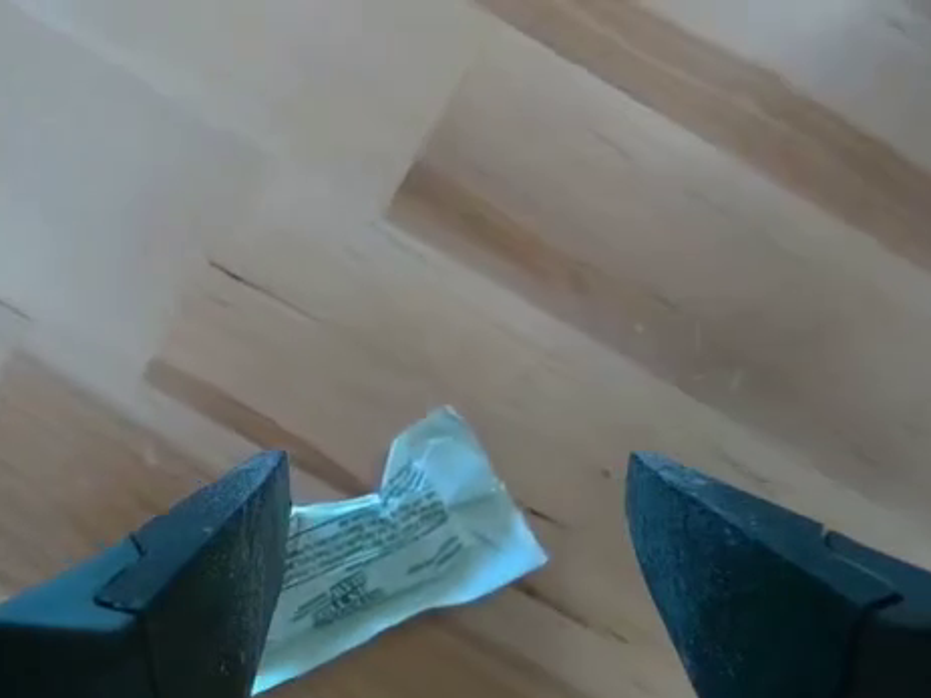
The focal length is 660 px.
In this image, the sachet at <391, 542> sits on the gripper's left.
